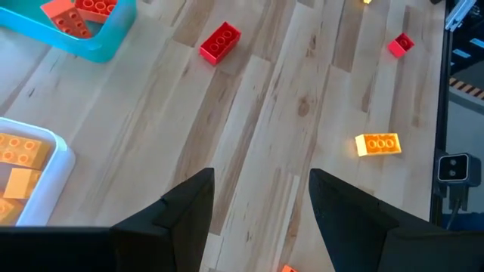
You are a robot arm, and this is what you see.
If the small yellow studded plastic brick near 380,143 and the orange brick near 24,151 got mixed up and traded places, where would the small yellow studded plastic brick near 380,143 sit relative to the orange brick near 24,151 afterward, left or right?
left
Left or right: which direction should I push the small yellow studded plastic brick near 380,143 to widen its gap from the photo's centre line?
right
As a diptych made by cutting this image in two, which panel omits the orange brick near 24,151, right or left?
right
